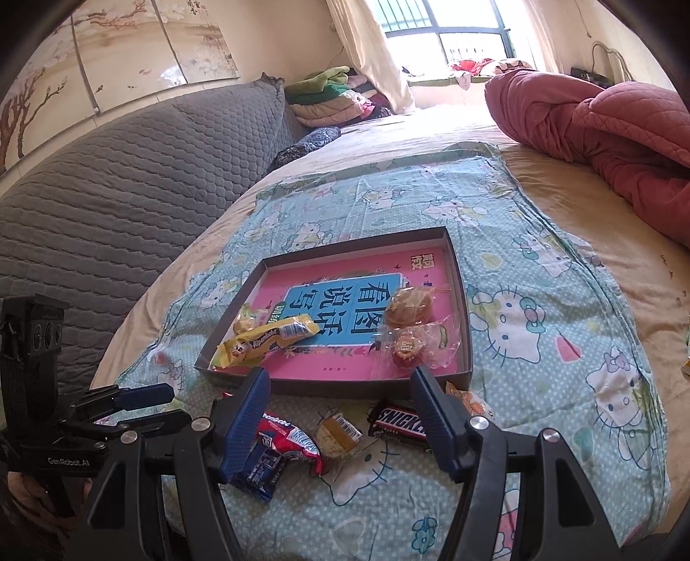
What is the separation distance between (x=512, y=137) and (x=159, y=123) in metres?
1.214

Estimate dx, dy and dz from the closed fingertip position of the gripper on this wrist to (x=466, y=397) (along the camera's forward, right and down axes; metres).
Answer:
(0.043, 0.091, 0.034)

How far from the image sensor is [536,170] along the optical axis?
17.26 inches

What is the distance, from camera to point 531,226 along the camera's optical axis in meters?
0.322

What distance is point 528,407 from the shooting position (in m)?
0.162

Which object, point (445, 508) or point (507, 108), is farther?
point (507, 108)

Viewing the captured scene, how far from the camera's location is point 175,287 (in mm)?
548

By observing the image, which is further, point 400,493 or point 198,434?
point 400,493

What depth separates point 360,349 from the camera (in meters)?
0.270

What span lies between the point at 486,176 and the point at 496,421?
51.3 cm

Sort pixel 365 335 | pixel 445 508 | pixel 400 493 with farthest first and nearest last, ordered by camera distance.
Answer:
pixel 365 335, pixel 400 493, pixel 445 508

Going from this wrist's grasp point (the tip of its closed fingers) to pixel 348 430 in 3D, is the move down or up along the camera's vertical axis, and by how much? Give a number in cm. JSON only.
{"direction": "down", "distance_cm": 6.4}

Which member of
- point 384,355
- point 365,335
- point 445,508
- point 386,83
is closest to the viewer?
point 445,508

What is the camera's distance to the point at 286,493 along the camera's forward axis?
0.588 ft

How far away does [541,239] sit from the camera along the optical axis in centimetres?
29.6

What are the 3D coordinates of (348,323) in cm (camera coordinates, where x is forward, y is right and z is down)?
(30.3, 0.8, 2.4)

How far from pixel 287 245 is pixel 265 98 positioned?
1.417m

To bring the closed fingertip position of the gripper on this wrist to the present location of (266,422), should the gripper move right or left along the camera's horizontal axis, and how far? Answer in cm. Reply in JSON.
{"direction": "left", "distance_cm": 6.4}

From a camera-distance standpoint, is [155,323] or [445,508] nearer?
[445,508]

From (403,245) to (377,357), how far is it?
0.184 meters

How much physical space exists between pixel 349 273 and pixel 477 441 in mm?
321

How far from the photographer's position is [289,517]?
0.524 ft

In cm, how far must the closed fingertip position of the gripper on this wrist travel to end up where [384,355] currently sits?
13.1

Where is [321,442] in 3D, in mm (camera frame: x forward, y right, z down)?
(192, -17, 113)

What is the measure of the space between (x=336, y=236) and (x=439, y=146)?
517 millimetres

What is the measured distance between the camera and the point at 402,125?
109.3 cm

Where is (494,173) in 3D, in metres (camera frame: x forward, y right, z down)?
(0.464, 0.338, -0.284)
